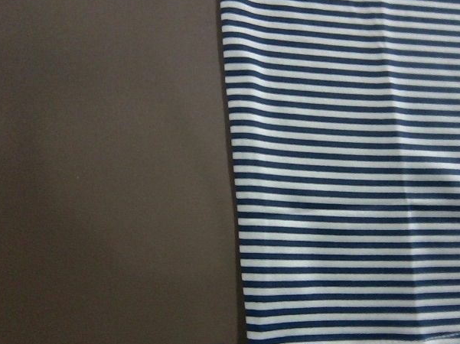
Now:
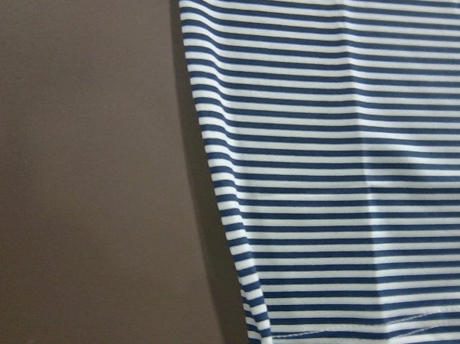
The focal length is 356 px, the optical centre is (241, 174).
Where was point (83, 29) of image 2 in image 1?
[133, 47]
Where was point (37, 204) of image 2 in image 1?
[87, 217]
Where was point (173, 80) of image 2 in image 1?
[219, 97]
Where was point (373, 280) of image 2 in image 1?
[412, 297]
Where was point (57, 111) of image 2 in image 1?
[108, 126]
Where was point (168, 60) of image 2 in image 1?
[215, 78]
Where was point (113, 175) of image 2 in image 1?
[161, 189]
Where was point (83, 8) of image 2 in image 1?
[133, 27]
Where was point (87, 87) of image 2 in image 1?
[137, 103]
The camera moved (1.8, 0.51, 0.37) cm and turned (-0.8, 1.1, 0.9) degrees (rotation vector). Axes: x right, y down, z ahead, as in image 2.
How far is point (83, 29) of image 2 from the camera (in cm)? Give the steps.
Same point in image 1: (133, 47)
Lens distortion: small
Corrected for the turn = (133, 47) rotated by (0.8, -1.1, -0.9) degrees = (123, 42)
Disparity in x = 123 − 83 = 40 px
Pixels from centre = 123 − 241 = -118 px
Depth = (focal length × move right − pixels from centre × move ahead) / disparity = (356 × 1.8 − (-118) × 0.37) / 40 = (640.8 − (-43.66)) / 40 = 684.46 / 40 = 17.1 cm
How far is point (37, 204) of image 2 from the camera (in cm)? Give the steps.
Same point in image 1: (87, 217)
Lens distortion: small
Corrected for the turn = (87, 217) rotated by (0.8, -1.1, -0.9) degrees = (80, 215)
Disparity in x = 80 − 37 = 43 px
Pixels from centre = 80 − 241 = -161 px
Depth = (focal length × move right − pixels from centre × move ahead) / disparity = (356 × 1.8 − (-161) × 0.37) / 43 = (640.8 − (-59.57)) / 43 = 700.37 / 43 = 16.3 cm
